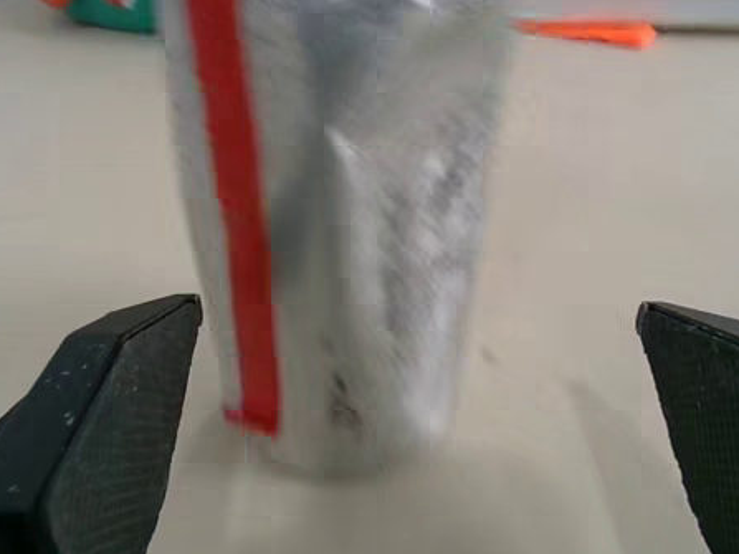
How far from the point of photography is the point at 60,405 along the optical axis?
0.216 feet

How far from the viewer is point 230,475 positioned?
4.90 inches

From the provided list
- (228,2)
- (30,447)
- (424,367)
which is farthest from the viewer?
(424,367)

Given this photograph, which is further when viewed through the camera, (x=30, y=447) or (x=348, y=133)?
(x=348, y=133)

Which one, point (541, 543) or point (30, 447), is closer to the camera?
point (30, 447)

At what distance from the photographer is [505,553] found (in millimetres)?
108

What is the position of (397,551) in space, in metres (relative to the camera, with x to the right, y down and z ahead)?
(0.005, 0.046, 0.110)

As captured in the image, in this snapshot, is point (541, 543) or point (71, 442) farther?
point (541, 543)

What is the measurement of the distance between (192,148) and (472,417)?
0.252 ft

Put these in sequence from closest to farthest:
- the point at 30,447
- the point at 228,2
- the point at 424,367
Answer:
the point at 30,447
the point at 228,2
the point at 424,367

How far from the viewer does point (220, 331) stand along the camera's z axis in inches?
4.56

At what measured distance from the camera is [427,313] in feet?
0.37

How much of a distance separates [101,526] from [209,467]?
0.202 feet

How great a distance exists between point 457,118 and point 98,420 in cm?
6.5

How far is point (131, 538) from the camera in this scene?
0.07 m

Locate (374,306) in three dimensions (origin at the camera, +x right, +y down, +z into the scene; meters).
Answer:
(0.001, 0.005, 0.106)

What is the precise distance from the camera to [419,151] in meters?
0.10

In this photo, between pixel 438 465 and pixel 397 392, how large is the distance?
0.059ft

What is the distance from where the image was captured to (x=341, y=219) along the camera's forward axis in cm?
9.7

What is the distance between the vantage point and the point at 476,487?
12.0 centimetres

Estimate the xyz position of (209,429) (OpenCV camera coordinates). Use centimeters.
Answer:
(-3.3, 3.1, 13.4)

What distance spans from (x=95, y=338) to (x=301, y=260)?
1.36 inches
